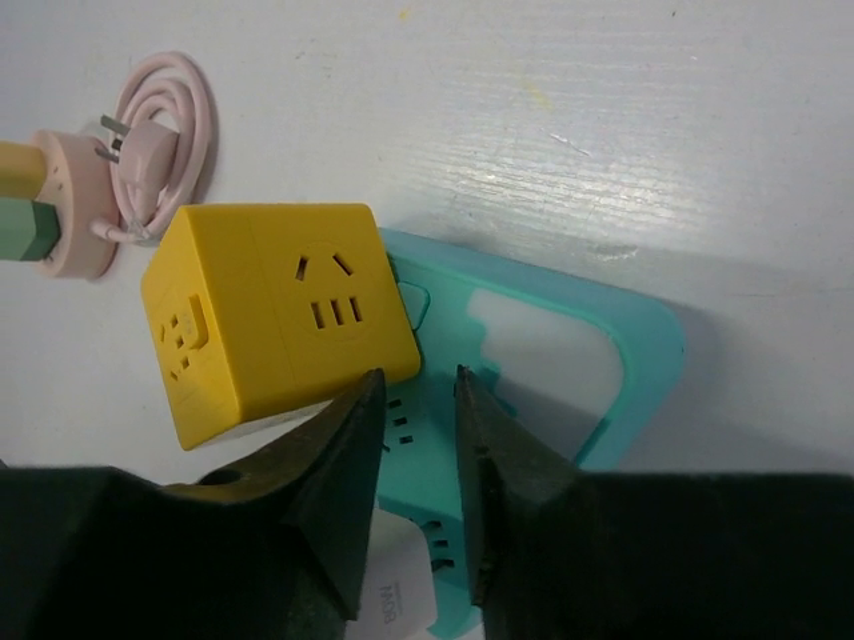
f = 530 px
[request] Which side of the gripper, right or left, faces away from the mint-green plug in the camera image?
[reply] right
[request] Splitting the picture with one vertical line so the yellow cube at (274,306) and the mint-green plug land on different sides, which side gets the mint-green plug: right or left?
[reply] left
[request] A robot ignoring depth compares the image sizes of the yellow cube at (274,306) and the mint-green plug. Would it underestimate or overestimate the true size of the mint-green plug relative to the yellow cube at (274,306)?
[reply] underestimate
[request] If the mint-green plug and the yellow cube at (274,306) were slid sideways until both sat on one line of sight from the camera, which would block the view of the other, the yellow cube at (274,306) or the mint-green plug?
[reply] the yellow cube
